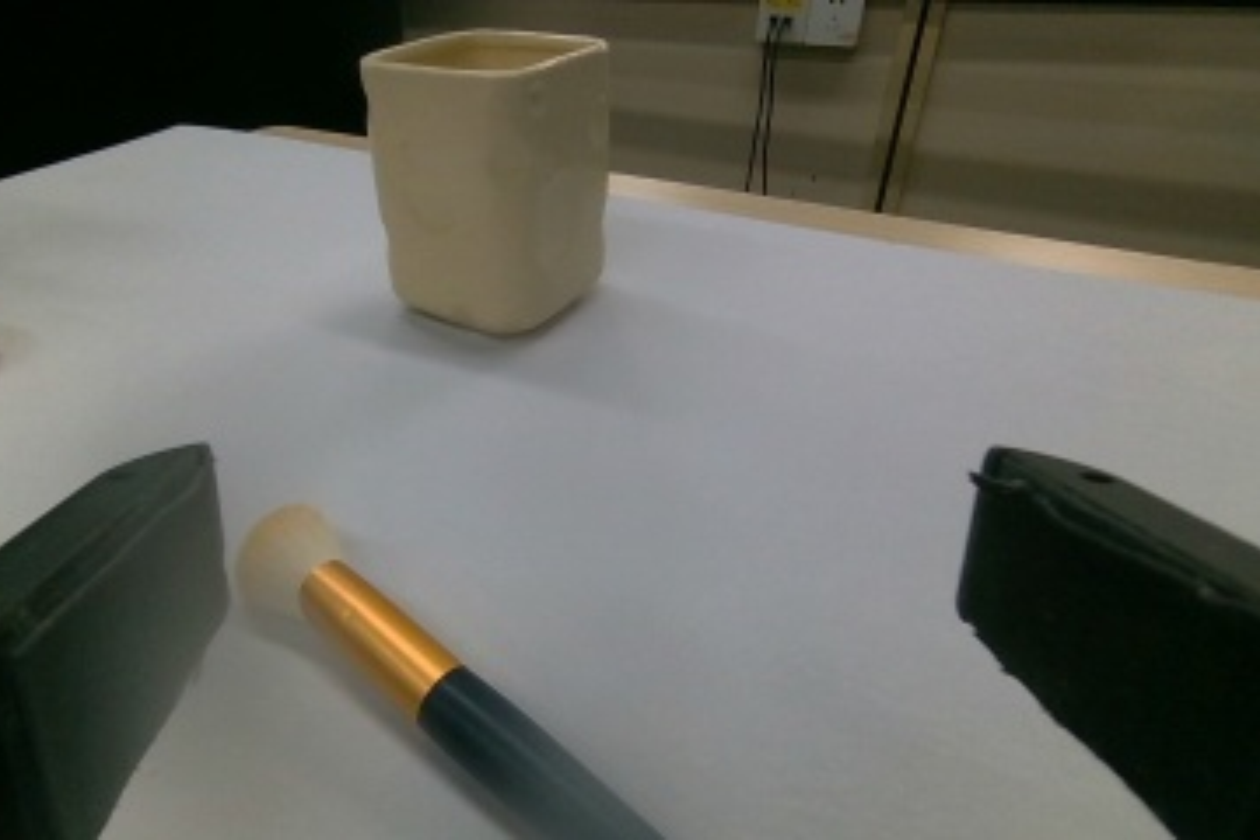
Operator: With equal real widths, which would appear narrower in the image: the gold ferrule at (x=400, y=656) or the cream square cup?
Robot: the cream square cup
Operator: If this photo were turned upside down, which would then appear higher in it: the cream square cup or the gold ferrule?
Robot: the gold ferrule
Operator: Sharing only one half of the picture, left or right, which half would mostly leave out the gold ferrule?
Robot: right
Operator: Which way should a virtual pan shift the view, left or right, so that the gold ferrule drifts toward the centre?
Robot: left
